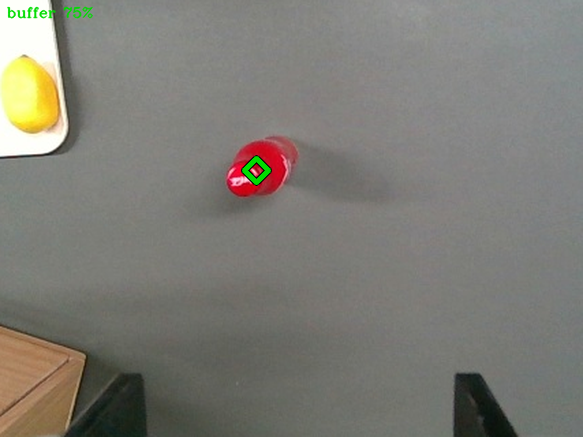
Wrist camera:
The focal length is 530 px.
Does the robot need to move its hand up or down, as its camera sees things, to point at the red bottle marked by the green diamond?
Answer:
Up from the camera's view.
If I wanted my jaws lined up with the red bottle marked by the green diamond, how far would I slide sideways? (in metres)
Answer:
From here, 0.049 metres to the left.
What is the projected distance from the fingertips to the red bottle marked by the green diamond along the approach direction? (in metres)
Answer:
Close to 0.280 metres.
